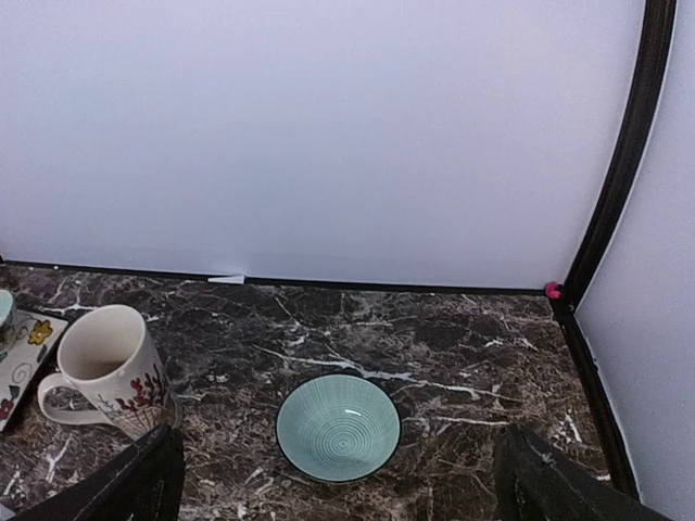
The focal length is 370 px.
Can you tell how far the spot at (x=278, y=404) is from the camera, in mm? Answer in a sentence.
The camera sees the spot at (x=278, y=404) at a depth of 390 mm.
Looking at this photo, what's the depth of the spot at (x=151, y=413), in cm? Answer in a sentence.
Measured from the camera, the spot at (x=151, y=413) is 30.7 cm away.
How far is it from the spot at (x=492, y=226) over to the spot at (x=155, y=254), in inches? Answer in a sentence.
The actual distance between the spot at (x=492, y=226) and the spot at (x=155, y=254) is close to 21.0 in.
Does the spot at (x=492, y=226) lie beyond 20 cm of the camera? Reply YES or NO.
YES.
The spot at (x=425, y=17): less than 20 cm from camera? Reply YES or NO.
NO.
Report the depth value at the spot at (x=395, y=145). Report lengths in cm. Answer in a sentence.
Seen from the camera, the spot at (x=395, y=145) lies at a depth of 44.2 cm.
